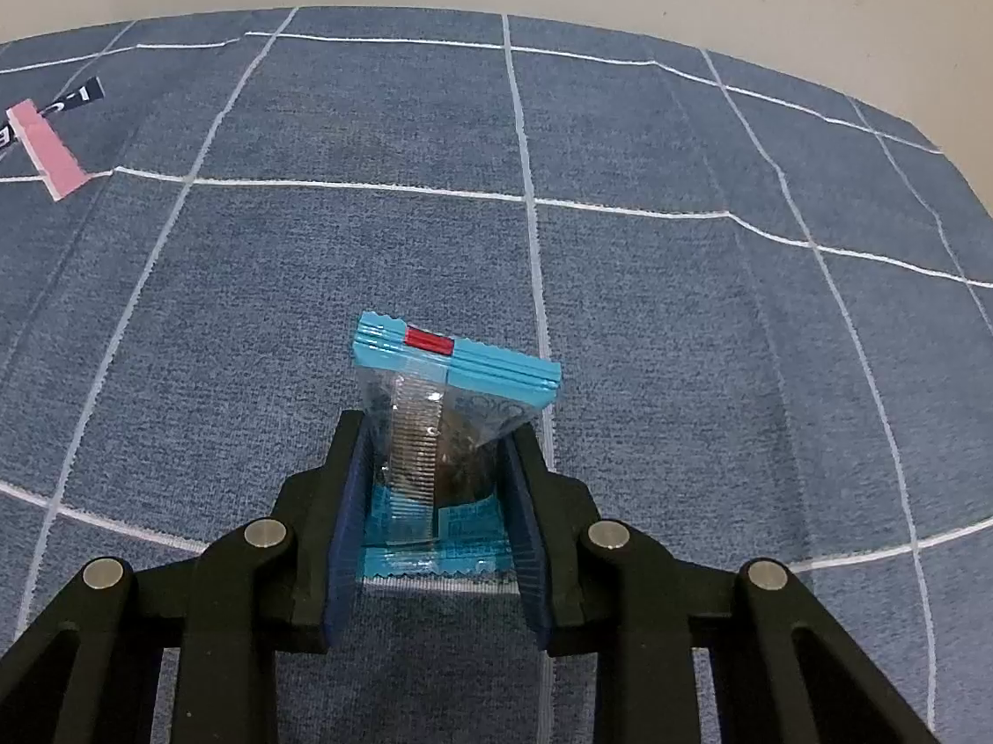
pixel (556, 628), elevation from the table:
0.046 meters
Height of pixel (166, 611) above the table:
0.044 meters
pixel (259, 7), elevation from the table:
0.000 meters
